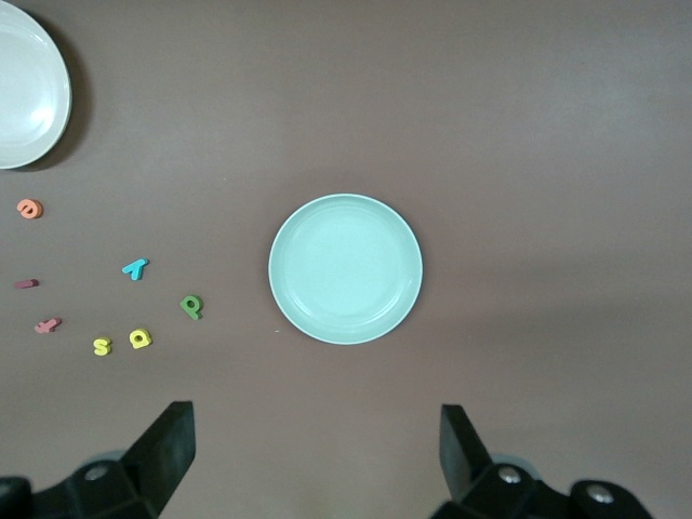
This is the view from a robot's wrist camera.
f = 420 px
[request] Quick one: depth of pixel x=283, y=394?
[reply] Approximately 23.6in.
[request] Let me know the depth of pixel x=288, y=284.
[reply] Approximately 22.0in.
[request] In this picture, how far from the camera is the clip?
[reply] No clip in this image.
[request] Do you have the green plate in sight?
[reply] Yes.
